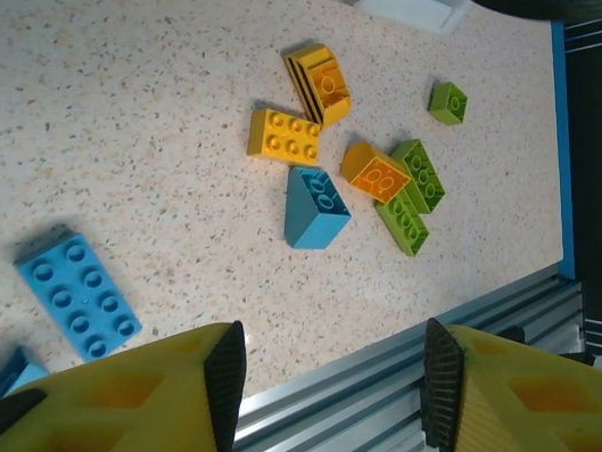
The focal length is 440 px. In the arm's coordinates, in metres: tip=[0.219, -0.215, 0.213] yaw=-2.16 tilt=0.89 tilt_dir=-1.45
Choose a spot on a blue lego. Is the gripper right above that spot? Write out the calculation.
Blue lego: pixel (65, 276)
Spot straight below the gripper: (96, 264)
Error right in the picture ≈ -0.013 m
Error up in the picture ≈ -0.005 m
Picture right, in the arm's axes = (cos(yaw), sin(yaw)) = (cos(-2.16), sin(-2.16)) = (-0.556, -0.831)
Picture up, in the arm's axes = (-sin(yaw), cos(yaw)) = (0.831, -0.556)
Move = error right × picture right + error up × picture up = -0.013 × (-0.556, -0.831) + (-0.005) × (0.831, -0.556) = (0.003, 0.014) m
New position = tip + move = (0.219, -0.215) + (0.003, 0.014) = (0.222, -0.201) m
Length of the move = √(0.003² + 0.014²) = 0.014 m
Lined up (within 0.02 m)? 0.014 < 0.02, so yes
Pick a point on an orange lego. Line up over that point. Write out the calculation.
Orange lego: pixel (371, 172)
Spot straight below the gripper: (96, 264)
Error right in the picture ≈ 0.199 m
Error up in the picture ≈ 0.059 m
Picture right, in the arm's axes = (cos(yaw), sin(yaw)) = (cos(-2.16), sin(-2.16)) = (-0.556, -0.831)
Picture up, in the arm's axes = (-sin(yaw), cos(yaw)) = (0.831, -0.556)
Move = error right × picture right + error up × picture up = 0.199 × (-0.556, -0.831) + 0.059 × (0.831, -0.556) = (-0.062, -0.198) m
New position = tip + move = (0.219, -0.215) + (-0.062, -0.198) = (0.157, -0.413) m
Length of the move = √((-0.062)² + (-0.198)²) = 0.207 m
Lined up before moving (within 0.02 m)? 0.207 ≥ 0.02, so no
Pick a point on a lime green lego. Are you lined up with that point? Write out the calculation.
Lime green lego: pixel (425, 189)
Spot straight below the gripper: (96, 264)
Error right in the picture ≈ 0.273 m
Error up in the picture ≈ 0.048 m
Picture right, in the arm's axes = (cos(yaw), sin(yaw)) = (cos(-2.16), sin(-2.16)) = (-0.556, -0.831)
Picture up, in the arm's axes = (-sin(yaw), cos(yaw)) = (0.831, -0.556)
Move = error right × picture right + error up × picture up = 0.273 × (-0.556, -0.831) + 0.048 × (0.831, -0.556) = (-0.112, -0.254) m
New position = tip + move = (0.219, -0.215) + (-0.112, -0.254) = (0.107, -0.469) m
Length of the move = √((-0.112)² + (-0.254)²) = 0.278 m
Lined up (within 0.02 m)? 0.278 ≥ 0.02, so no
